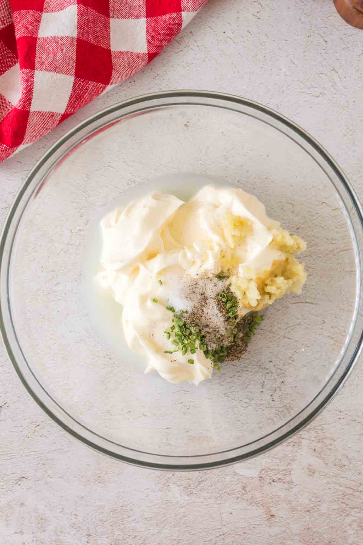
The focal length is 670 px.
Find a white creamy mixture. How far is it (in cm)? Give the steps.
Position in the image: (192, 253)
Edges: (116, 300), (279, 226)
Span in pixels = √((279 - 116)² + (300 - 226)²) = 179 px
Real span ≈ 11.2 cm
Distance = focal length · real span / span in pixels = 670 · 11.2 / 179 = 41.9 cm
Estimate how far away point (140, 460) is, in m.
0.442
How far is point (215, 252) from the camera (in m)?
0.409
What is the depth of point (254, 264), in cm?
40.6
